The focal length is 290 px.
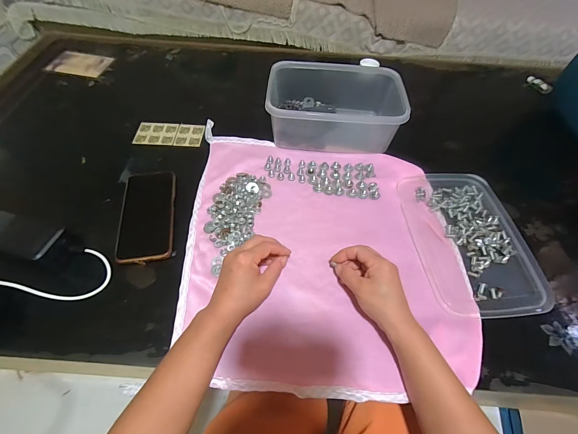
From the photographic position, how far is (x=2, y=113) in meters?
0.57

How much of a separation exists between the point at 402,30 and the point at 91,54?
1.00 meters

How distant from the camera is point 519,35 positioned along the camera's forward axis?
3.387 ft

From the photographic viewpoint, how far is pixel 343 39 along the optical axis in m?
1.09

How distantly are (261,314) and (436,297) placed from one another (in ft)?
0.79

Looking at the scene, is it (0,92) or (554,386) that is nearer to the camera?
(554,386)

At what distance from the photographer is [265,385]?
33.5cm

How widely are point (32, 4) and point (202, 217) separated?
1336 mm

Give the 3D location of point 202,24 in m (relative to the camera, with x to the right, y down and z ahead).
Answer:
(-0.329, -0.730, 1.107)

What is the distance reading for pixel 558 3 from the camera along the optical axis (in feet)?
3.52

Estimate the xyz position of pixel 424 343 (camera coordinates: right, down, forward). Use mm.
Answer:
(151, 141, 327)

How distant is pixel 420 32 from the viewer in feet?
3.48

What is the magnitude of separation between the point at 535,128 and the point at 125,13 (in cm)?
136.6

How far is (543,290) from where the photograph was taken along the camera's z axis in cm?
41.0

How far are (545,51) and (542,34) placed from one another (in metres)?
0.08

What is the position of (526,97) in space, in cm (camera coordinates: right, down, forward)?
(55.1, -27.8, 67.9)

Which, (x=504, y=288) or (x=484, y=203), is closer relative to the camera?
(x=504, y=288)

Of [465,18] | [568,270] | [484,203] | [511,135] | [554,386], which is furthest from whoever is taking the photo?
[465,18]

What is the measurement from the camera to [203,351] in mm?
319

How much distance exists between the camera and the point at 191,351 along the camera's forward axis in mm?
319

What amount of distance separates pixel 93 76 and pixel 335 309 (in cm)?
71.8

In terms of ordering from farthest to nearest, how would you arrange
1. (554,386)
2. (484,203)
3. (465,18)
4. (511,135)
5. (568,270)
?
1. (465,18)
2. (511,135)
3. (568,270)
4. (484,203)
5. (554,386)

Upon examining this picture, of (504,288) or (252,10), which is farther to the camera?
(252,10)
